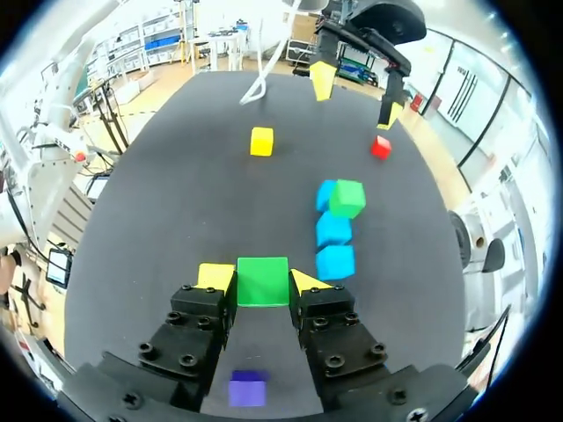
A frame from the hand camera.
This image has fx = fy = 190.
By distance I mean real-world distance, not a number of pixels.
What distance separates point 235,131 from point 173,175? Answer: My estimate is 13.2 centimetres.
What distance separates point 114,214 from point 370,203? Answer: My estimate is 37.3 centimetres.
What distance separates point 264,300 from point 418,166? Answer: My estimate is 44.9 centimetres.
